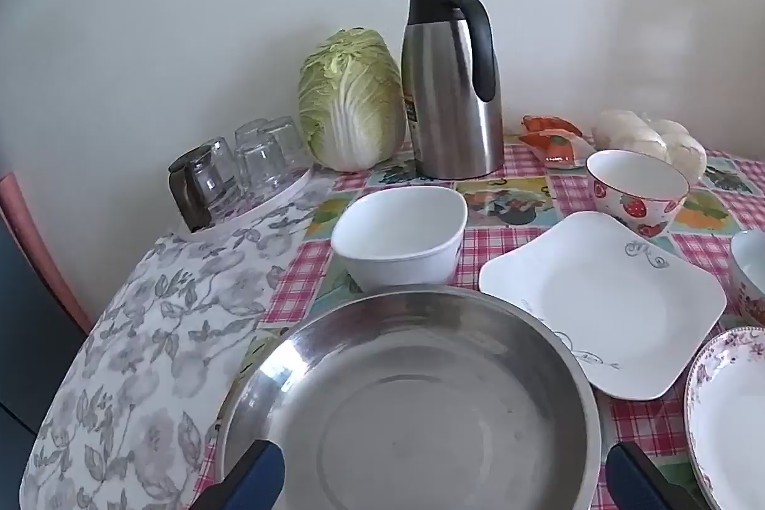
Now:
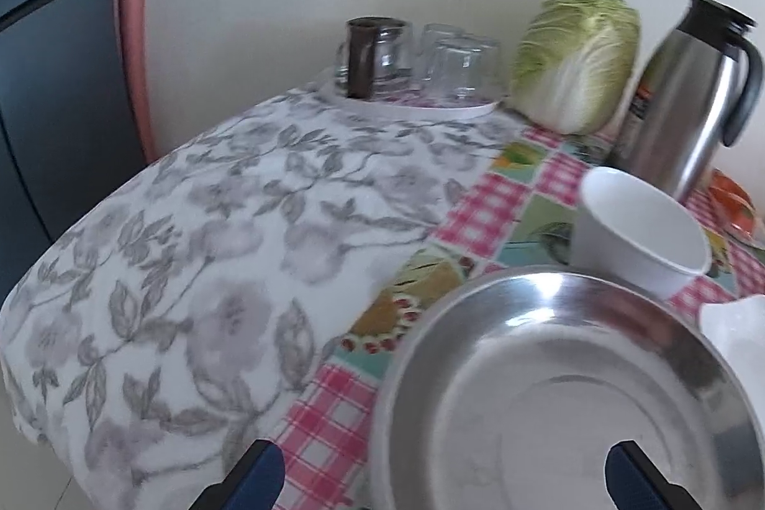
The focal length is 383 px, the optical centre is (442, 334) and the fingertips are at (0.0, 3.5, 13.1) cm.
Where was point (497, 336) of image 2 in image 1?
[296, 383]
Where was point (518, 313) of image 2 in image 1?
[308, 358]
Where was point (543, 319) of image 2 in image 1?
[333, 352]
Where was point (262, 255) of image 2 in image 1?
[160, 389]
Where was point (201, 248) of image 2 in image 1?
[126, 401]
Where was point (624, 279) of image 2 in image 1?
[395, 285]
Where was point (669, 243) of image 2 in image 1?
[425, 234]
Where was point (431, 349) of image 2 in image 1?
[245, 420]
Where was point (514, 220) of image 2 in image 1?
[321, 276]
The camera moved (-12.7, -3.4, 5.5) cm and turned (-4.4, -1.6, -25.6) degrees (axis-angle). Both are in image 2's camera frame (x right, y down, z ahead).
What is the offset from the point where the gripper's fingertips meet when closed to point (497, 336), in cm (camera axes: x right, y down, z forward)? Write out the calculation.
In image 1: (296, 383)
Lens distortion: small
Without the rotation = (296, 383) rotated by (4.4, 1.6, 25.6) degrees = (308, 289)
Shift in x = 308 - 497 = -189 px
Pixels from centre = 308 - 442 = -134 px
Depth = (focal length * move right - pixels from centre * move ahead) / shift = (383 * (-12.7) - (-134) * 5.5) / (-189) = (-4864.1 - (-737)) / (-189) = -4127.1 / (-189) = 21.8 cm
Right of the camera = (x - centre x) * depth / focal length = (497 - 442) * 21.8 / 383 = 3.1 cm
Down from the camera = (y - centre y) * depth / focal length = (336 - 334) * 21.8 / 383 = 0.1 cm
Offset = (right, down, depth) - fingertips = (3.1, 0.1, 21.8) - (0.0, 3.5, 13.1) = (3.1, -3.4, 8.7) cm
Between the fingers? no
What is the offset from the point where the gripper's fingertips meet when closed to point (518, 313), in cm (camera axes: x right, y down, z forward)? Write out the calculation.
In image 1: (308, 358)
Lens distortion: small
Without the rotation = (308, 358) rotated by (4.4, 1.6, 25.6) degrees = (328, 272)
Shift in x = 328 - 518 = -190 px
Pixels from centre = 328 - 442 = -114 px
Depth = (focal length * move right - pixels from centre * move ahead) / shift = (383 * (-12.7) - (-114) * 5.5) / (-190) = (-4864.1 - (-627)) / (-190) = -4237.1 / (-190) = 22.3 cm
Right of the camera = (x - centre x) * depth / focal length = (518 - 442) * 22.3 / 383 = 4.4 cm
Down from the camera = (y - centre y) * depth / focal length = (313 - 334) * 22.3 / 383 = -1.2 cm
Offset = (right, down, depth) - fingertips = (4.4, -1.2, 22.3) - (0.0, 3.5, 13.1) = (4.4, -4.7, 9.2) cm
Between the fingers? no
